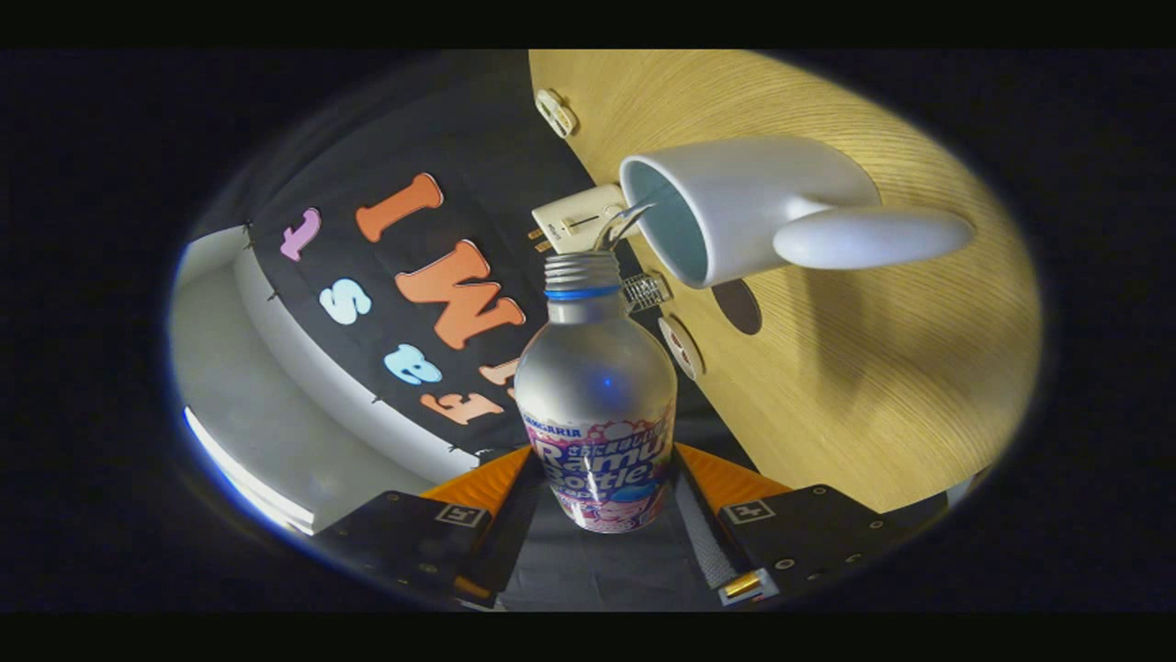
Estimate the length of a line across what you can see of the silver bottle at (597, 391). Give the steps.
Real size ≈ 6.1 cm
Endpoints: (523, 417), (672, 365)
Size in the image = √((672 - 523)² + (417 - 365)²) = 158 px
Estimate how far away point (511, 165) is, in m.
0.615
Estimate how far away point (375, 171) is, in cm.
51.2
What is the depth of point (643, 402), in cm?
10.4
